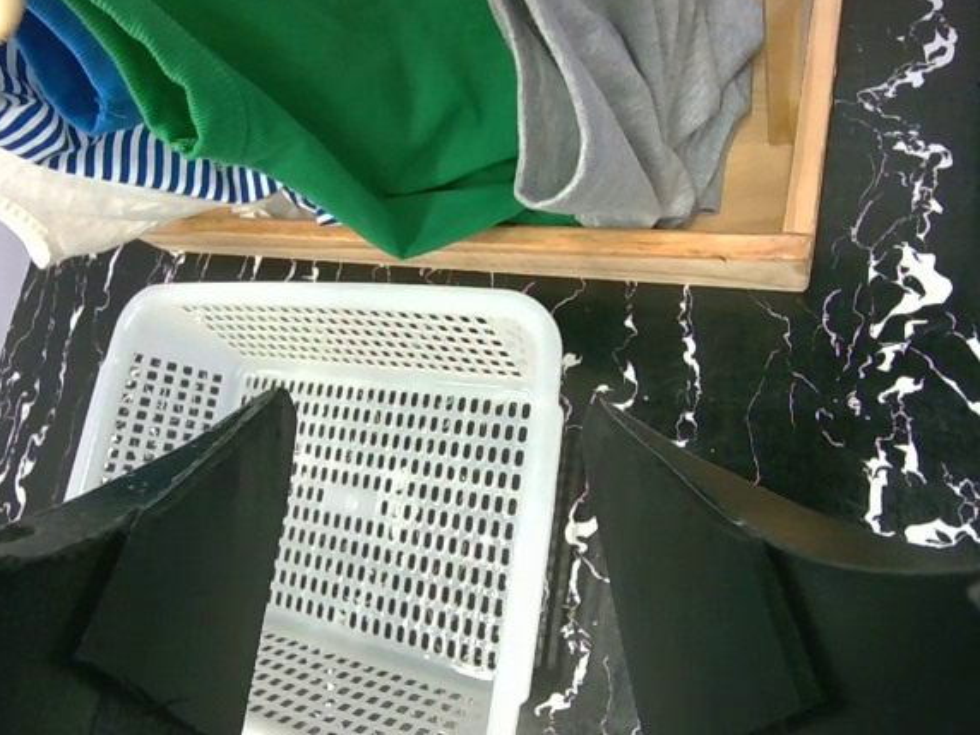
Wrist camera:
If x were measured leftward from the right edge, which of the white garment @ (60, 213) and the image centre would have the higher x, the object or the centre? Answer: the object
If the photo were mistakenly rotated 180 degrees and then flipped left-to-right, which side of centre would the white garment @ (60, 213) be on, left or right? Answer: left
